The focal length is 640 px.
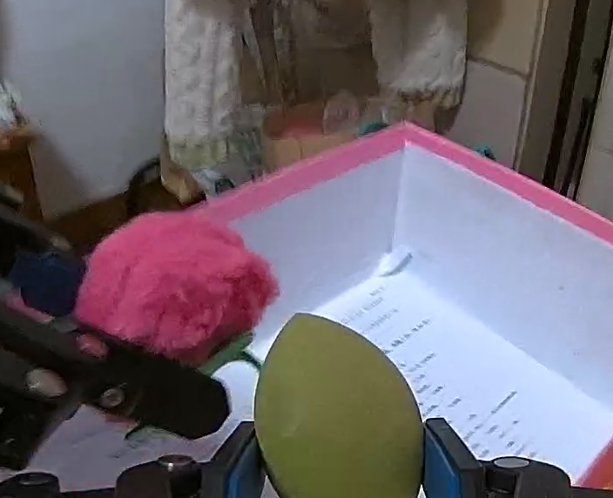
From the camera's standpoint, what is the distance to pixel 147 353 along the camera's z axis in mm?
153

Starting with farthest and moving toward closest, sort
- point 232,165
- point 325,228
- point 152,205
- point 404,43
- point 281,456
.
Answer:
point 152,205 > point 232,165 > point 404,43 > point 325,228 > point 281,456

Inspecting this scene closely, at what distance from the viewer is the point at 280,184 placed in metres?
0.336

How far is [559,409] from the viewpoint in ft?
1.124

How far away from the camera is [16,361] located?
0.113 meters

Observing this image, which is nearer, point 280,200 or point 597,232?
point 597,232

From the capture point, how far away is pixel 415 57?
118.3 cm

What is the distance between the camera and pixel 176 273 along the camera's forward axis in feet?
0.519

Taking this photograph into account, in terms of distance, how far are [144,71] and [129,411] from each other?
1.500 m

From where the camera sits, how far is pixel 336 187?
0.368m

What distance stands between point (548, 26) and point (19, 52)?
1.094 m

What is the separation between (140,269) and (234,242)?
31 millimetres

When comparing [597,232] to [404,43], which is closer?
[597,232]

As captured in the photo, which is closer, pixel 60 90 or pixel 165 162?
pixel 60 90

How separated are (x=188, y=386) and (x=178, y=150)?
2.949 ft

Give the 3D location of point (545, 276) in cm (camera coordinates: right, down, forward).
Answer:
(13.3, 1.4, 34.4)

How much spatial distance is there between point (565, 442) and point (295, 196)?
199 millimetres

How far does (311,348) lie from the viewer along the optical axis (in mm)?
130

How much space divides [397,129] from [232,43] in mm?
647

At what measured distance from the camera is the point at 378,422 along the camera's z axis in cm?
12.8

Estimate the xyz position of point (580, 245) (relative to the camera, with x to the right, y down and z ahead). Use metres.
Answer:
(0.142, -0.003, 0.318)

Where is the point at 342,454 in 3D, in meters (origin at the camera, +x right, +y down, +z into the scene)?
(0.007, 0.041, 0.125)

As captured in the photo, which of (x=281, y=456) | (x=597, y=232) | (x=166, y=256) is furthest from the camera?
(x=597, y=232)
